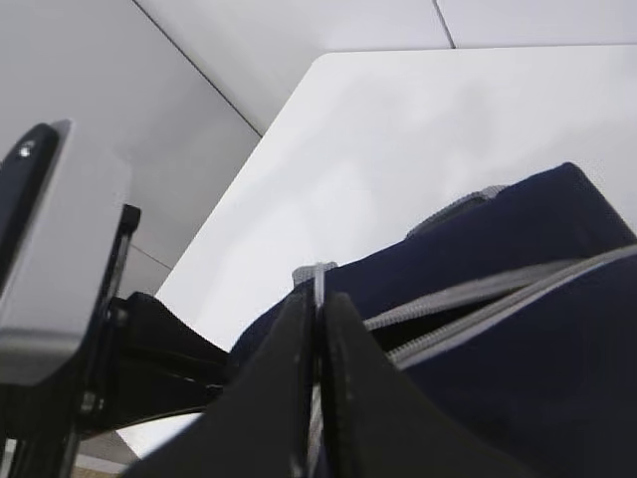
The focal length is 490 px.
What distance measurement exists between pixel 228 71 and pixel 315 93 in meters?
0.383

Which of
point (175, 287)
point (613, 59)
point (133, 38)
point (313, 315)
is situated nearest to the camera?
point (313, 315)

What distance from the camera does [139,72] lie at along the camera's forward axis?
1041 mm

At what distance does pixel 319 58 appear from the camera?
827 millimetres

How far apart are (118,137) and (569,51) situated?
0.859 m

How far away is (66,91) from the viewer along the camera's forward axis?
945mm

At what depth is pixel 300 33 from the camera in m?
0.819

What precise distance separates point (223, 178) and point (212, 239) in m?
0.551

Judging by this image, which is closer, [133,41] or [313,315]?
[313,315]

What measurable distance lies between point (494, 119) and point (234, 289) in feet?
1.236

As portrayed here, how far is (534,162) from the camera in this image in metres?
0.491

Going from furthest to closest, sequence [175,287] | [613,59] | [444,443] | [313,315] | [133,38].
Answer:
[133,38] → [175,287] → [613,59] → [313,315] → [444,443]

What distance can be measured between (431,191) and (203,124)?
78.2cm

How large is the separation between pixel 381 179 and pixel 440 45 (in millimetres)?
219

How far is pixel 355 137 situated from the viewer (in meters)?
0.663

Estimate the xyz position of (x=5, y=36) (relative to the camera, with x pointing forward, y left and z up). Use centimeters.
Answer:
(85.5, 54.9, 32.2)

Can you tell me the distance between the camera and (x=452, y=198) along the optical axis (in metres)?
0.521

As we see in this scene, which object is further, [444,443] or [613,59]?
[613,59]

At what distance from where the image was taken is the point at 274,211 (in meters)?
0.676

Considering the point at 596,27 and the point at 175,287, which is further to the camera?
the point at 175,287

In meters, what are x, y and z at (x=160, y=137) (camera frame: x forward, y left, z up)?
(1.107, 0.361, 0.188)

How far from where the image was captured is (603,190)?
437 mm

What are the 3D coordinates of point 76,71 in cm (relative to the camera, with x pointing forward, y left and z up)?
(95.0, 47.1, 28.9)
